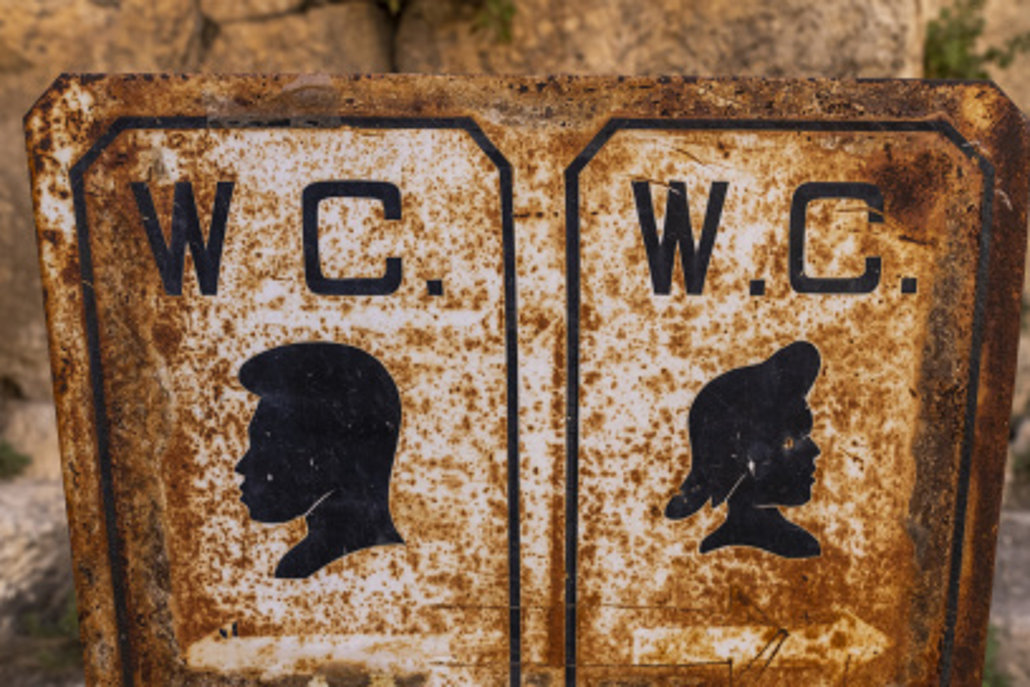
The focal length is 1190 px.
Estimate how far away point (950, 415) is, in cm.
71.0
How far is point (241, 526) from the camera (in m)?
0.71
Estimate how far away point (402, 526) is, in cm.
70.9
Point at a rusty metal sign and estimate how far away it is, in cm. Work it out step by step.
Location: (528, 418)
Edge pixels: (66, 418), (1006, 410)
Apparent size = √((1006 − 66)² + (418 − 410)²) = 940 px
Real size ≈ 55.0 cm
Depth = focal length × real size ÷ apparent size = 1190 × 55.0 ÷ 940 = 69.6 cm
